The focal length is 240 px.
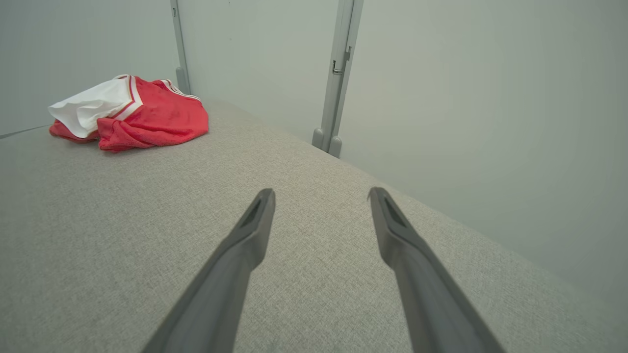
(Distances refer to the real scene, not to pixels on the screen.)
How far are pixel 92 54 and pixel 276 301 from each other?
1.249m

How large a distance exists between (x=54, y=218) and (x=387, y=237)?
32.8cm

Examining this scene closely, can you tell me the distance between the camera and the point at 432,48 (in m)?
0.496

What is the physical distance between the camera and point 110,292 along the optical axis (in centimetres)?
18.1

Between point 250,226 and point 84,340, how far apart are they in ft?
0.592

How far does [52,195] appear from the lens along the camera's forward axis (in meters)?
0.260

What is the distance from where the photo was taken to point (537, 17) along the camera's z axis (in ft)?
1.246

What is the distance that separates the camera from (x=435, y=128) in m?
0.550

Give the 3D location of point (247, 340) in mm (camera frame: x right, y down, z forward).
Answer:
(-46, 114, 164)

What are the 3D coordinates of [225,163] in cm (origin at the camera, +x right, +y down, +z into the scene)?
(-12.2, -1.5, 33.2)

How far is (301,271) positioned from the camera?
8.30 inches

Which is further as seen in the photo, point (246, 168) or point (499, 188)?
point (499, 188)

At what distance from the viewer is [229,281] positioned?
0.067 metres

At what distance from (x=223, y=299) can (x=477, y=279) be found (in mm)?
260

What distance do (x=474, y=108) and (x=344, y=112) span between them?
0.323 metres

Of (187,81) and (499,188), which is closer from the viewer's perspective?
(499,188)

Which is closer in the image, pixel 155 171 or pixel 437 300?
pixel 437 300

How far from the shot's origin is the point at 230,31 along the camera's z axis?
86.8cm

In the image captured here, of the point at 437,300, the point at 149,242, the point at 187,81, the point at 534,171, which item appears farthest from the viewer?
the point at 187,81

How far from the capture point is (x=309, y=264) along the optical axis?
21.7 centimetres

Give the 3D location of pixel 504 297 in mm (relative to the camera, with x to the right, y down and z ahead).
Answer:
(176, 114, 220)

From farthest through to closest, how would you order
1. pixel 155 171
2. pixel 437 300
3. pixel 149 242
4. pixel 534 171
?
1. pixel 534 171
2. pixel 155 171
3. pixel 149 242
4. pixel 437 300

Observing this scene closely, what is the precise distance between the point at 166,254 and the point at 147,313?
0.050m
